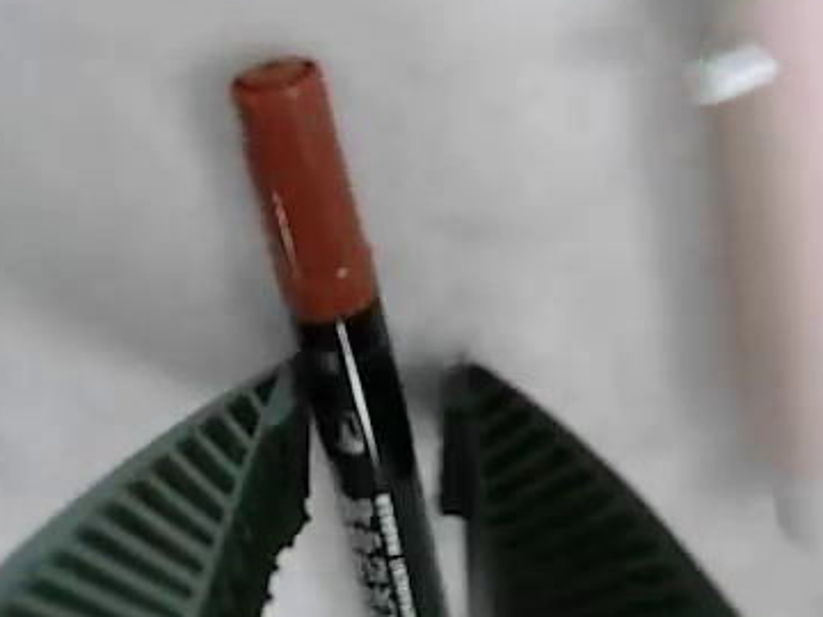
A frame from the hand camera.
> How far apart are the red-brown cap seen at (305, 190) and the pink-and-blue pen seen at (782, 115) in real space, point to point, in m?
0.055
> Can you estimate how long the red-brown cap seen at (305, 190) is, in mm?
33
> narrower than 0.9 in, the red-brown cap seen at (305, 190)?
Yes.
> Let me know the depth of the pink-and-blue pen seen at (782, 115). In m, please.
0.117
